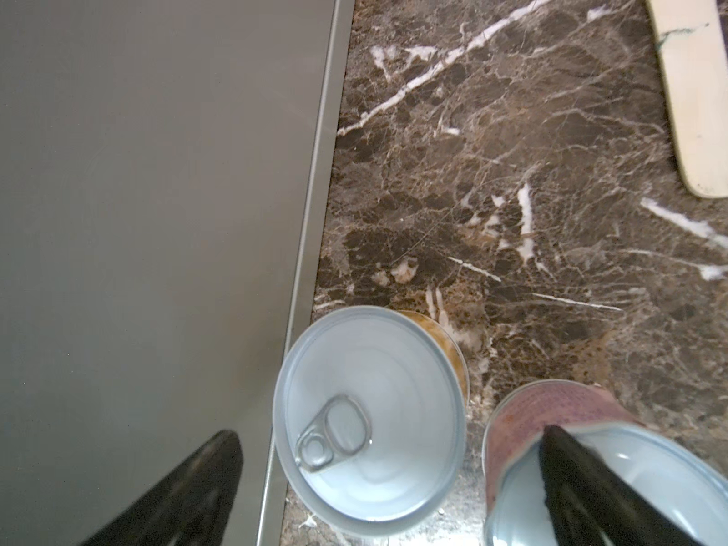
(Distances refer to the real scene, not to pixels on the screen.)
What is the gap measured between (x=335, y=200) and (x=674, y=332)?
190 millimetres

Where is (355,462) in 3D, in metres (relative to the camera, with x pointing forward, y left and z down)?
(0.116, 0.003, 0.067)

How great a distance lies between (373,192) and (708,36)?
0.183 metres

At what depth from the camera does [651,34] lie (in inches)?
5.78

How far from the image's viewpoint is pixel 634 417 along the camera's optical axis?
13.1cm

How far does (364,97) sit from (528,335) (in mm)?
170

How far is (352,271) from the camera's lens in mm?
190

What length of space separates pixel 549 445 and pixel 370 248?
0.424ft

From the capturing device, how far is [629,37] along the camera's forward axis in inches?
5.93

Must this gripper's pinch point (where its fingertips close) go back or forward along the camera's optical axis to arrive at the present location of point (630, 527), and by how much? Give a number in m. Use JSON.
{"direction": "back", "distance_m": 0.039}

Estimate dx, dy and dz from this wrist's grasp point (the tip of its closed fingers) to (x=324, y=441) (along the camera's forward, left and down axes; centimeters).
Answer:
(2.7, 2.2, 1.2)

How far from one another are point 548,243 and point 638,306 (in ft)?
0.159

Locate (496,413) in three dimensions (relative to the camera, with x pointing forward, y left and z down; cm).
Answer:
(15.3, -6.9, 6.8)

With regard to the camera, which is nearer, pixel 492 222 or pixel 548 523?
pixel 548 523

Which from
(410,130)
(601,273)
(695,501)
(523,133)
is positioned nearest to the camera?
(695,501)

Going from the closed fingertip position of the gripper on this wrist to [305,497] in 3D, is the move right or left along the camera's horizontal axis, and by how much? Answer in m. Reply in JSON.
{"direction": "left", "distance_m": 0.029}

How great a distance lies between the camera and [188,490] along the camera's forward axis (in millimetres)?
76

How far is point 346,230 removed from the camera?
19.5 cm

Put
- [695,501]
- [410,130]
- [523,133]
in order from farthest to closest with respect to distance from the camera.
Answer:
1. [410,130]
2. [523,133]
3. [695,501]

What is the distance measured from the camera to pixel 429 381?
0.361 feet

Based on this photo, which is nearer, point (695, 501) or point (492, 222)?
point (695, 501)

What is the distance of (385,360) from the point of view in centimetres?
11.6

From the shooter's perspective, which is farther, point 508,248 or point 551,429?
point 508,248

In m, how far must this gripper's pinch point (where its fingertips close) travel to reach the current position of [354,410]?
0.026

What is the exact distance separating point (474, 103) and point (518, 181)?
0.174ft

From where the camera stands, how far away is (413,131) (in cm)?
18.7

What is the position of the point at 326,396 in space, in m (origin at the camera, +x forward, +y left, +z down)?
(0.123, 0.014, 0.046)
